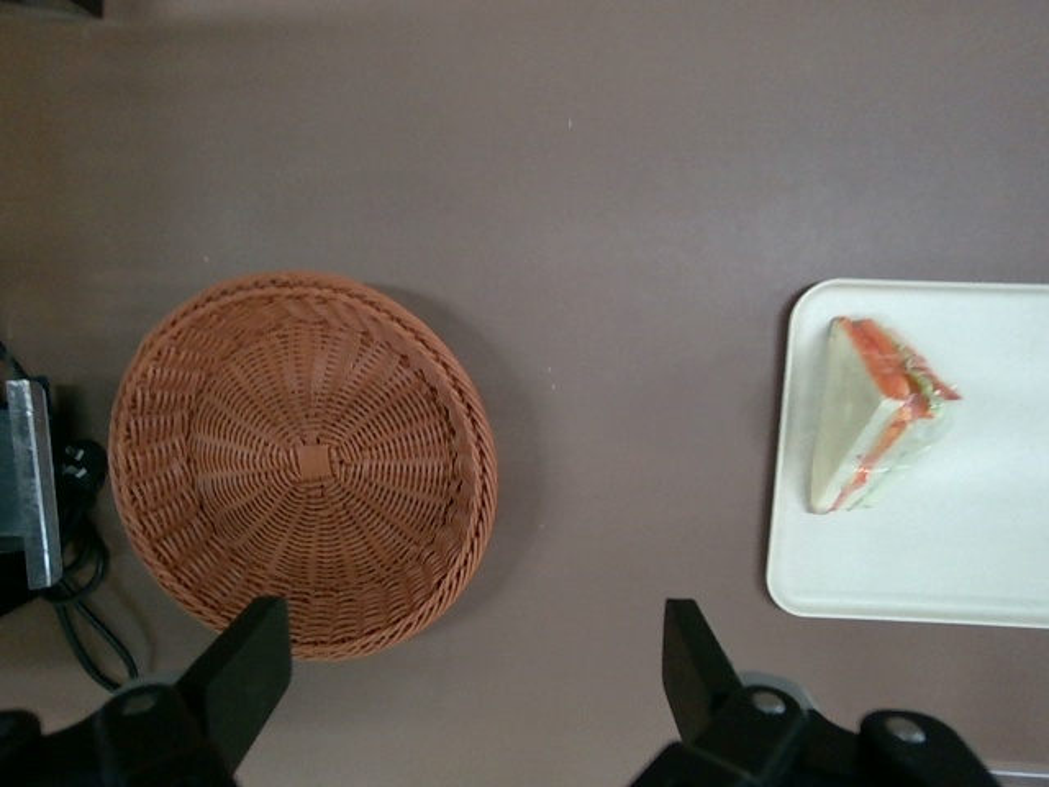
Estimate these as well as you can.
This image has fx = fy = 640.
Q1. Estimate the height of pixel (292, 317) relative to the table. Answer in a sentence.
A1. It's 2.3 cm up.

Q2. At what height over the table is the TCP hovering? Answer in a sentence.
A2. I'd estimate 34.5 cm.

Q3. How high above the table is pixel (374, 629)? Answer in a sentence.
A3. Its height is 4.8 cm.

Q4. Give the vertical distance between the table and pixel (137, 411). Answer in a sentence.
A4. Its height is 4.6 cm.

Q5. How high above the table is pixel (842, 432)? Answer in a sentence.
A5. It's 2.2 cm up.

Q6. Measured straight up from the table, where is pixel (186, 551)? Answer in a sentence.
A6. Its height is 3.5 cm.

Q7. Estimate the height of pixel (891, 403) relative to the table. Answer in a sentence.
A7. Its height is 9.3 cm.

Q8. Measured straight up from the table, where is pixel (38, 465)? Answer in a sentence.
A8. It's 7.9 cm up.

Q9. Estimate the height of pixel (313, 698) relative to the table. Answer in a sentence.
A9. Its height is 0.0 cm.

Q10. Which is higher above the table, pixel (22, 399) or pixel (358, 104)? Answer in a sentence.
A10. Pixel (22, 399) is higher.

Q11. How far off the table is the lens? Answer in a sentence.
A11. The camera is at 49.8 cm.

